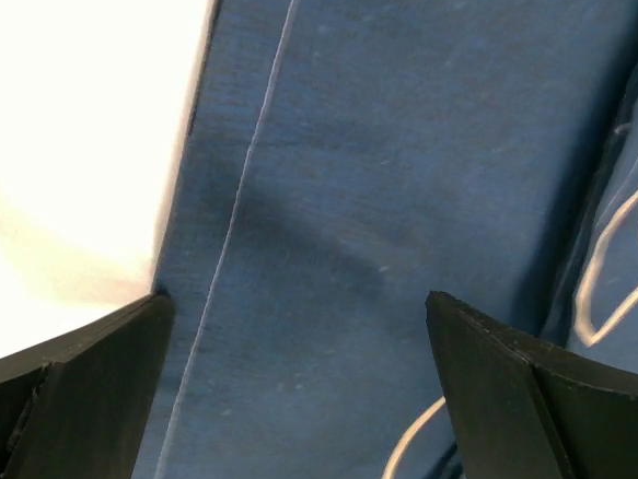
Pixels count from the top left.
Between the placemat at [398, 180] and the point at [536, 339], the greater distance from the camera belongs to the placemat at [398, 180].
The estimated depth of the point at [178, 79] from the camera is 0.12 metres.
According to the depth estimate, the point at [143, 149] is 0.13 metres from the camera.
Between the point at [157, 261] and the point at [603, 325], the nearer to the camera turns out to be the point at [157, 261].
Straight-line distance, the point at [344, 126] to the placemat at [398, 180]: 0.03 metres.
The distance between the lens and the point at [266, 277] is 0.16 metres.
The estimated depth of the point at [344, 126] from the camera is 0.14 metres.
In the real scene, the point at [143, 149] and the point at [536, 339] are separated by 0.12 metres, point to point.
